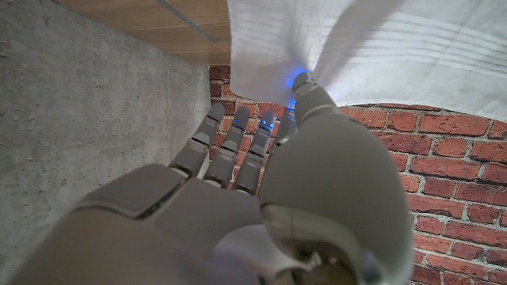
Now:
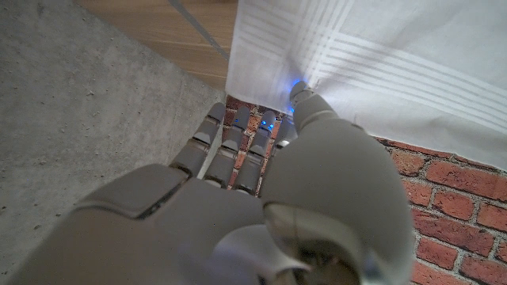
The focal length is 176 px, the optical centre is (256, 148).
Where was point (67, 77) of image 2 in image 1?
[79, 74]
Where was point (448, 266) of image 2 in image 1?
[401, 168]
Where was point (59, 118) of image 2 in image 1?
[81, 108]
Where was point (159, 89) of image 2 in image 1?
[149, 73]
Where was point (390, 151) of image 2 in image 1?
hidden
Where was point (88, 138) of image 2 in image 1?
[105, 122]
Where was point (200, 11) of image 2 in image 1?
[175, 0]
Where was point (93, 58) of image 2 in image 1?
[92, 54]
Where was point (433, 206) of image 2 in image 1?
[388, 126]
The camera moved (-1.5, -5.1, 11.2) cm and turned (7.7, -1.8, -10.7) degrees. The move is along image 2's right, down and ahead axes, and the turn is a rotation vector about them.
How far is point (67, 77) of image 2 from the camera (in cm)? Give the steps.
Match in image 1: (79, 74)
Lens distortion: small, but non-square pixels can throw off triangulation
Estimated depth ≈ 32.0 cm
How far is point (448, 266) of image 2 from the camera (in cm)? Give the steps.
Match in image 1: (401, 168)
Lens distortion: small, but non-square pixels can throw off triangulation
Estimated depth ≈ 48.2 cm
